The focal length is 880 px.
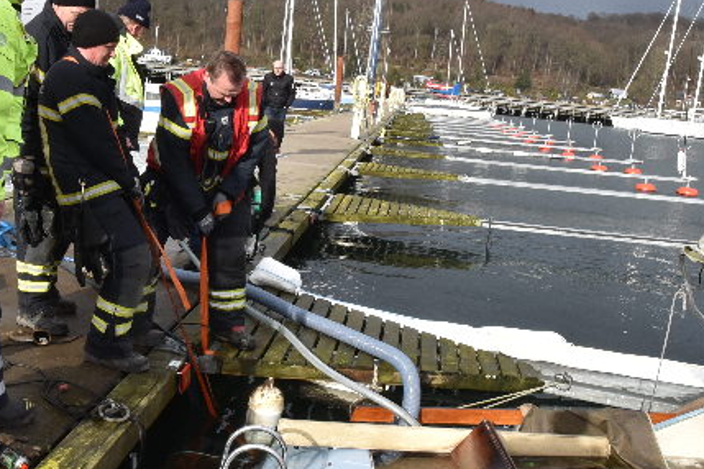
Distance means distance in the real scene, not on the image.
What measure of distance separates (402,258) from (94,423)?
10441 millimetres

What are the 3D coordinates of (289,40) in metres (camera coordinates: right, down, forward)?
(-2.27, -7.00, 32.02)

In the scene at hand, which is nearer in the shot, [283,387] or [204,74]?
[204,74]

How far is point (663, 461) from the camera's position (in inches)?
198

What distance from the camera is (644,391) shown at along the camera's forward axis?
299 inches

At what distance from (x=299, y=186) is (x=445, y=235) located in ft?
9.82

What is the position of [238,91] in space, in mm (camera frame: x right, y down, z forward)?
(-711, -897, 5518)

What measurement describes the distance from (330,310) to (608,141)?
53056 millimetres

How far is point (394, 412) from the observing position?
18.1 ft

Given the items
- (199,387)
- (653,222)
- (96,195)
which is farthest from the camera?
(653,222)

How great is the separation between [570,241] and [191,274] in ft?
37.6

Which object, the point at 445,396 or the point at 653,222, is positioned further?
the point at 653,222

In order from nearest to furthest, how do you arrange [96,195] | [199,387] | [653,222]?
[96,195] < [199,387] < [653,222]

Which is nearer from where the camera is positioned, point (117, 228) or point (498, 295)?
point (117, 228)

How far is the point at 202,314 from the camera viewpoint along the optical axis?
5.94 m

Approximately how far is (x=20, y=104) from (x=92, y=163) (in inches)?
35.0

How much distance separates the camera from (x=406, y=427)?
4931mm

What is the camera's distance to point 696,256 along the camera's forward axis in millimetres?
5593

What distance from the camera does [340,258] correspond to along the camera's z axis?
14.0 m

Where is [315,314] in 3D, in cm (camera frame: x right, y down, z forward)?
(-31, 68, 743)

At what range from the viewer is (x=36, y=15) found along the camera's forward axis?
5.30 meters

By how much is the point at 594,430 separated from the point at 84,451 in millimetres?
2959

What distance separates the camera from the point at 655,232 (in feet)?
64.0
